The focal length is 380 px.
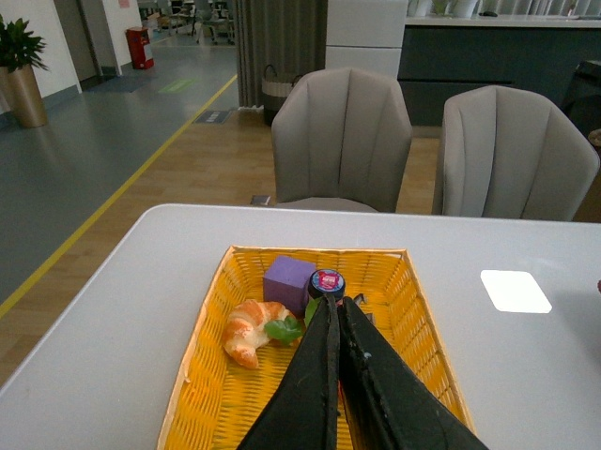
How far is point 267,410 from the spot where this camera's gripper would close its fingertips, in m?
0.04

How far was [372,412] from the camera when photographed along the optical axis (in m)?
0.07

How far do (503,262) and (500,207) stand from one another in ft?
1.71

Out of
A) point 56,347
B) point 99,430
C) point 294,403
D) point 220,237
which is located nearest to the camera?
point 294,403

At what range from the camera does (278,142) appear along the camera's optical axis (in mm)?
1250

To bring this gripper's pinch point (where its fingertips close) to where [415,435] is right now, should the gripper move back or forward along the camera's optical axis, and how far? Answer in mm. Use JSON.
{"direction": "back", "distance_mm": 44}

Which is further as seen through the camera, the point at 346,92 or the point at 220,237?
the point at 346,92

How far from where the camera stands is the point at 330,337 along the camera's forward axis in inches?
3.17

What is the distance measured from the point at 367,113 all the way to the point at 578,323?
875mm

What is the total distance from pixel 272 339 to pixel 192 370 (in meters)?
0.13

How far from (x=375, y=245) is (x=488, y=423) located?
36.1 cm

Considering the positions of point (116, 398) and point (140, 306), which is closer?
point (116, 398)

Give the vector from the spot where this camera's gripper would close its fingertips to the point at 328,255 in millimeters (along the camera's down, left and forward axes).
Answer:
(16, -33, 462)

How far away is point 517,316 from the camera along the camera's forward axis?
1.827 feet

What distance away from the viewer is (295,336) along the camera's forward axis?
460 mm

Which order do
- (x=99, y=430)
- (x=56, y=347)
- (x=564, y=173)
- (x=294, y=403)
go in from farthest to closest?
(x=564, y=173)
(x=56, y=347)
(x=99, y=430)
(x=294, y=403)

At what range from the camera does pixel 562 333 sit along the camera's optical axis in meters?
0.53

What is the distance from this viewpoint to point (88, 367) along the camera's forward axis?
0.48 meters

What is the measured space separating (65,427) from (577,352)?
645mm

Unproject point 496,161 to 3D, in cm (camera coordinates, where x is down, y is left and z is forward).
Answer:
(-19.9, -56.7, 107.6)

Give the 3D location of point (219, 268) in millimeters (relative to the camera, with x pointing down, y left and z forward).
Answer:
(54, 113, 524)

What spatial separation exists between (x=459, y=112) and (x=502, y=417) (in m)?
0.85

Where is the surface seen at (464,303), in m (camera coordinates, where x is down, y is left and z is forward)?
(0.114, -0.256, 0.580)

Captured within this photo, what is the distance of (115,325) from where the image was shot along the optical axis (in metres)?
0.54

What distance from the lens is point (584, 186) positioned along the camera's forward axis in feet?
3.39

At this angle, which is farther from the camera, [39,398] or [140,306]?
[140,306]

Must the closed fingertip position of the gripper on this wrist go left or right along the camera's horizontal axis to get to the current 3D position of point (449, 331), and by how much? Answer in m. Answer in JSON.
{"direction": "right", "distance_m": 0.204}
